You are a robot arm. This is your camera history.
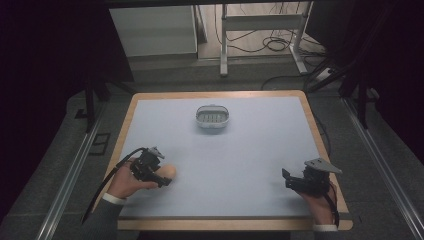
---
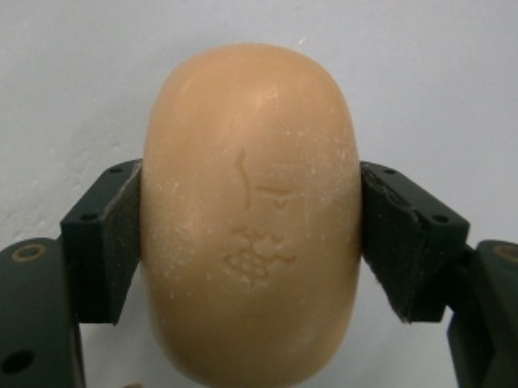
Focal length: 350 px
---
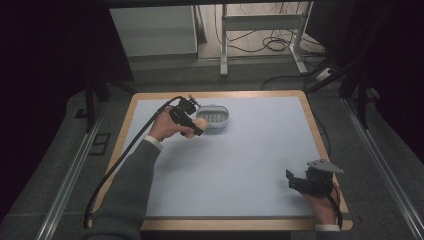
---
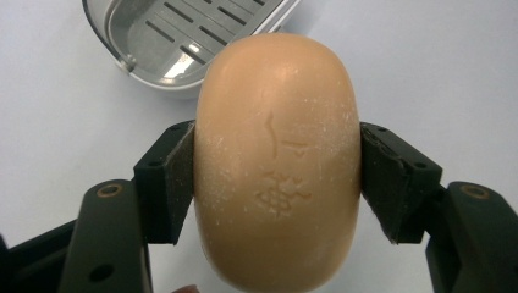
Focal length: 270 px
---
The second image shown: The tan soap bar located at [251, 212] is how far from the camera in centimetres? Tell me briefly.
Roughly 7.6 cm from the viewpoint.
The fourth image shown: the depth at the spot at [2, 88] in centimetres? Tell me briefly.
Maybe 17.7 cm.
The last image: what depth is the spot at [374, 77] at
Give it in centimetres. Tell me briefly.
Close to 19.4 cm.
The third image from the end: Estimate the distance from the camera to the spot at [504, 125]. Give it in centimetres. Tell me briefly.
Estimated at 15.9 cm.
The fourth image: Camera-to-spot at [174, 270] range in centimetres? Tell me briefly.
Looks like 17.3 cm.
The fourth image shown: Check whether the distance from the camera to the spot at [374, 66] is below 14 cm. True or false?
False.
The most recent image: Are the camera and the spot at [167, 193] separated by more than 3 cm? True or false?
True.
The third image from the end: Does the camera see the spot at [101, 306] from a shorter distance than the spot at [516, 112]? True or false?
True.
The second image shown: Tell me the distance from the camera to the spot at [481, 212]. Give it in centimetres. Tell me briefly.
Roughly 15.4 cm from the viewpoint.
